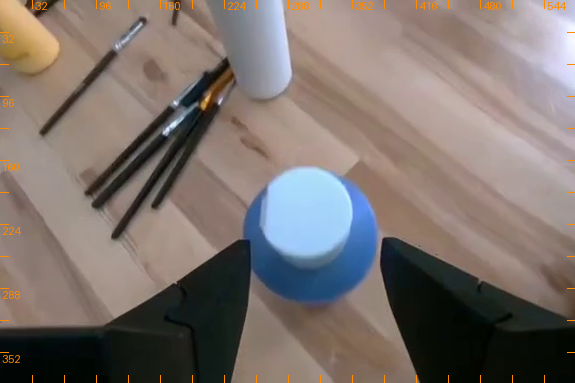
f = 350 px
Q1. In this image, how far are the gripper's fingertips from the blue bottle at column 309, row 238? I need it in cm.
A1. 1.3 centimeters

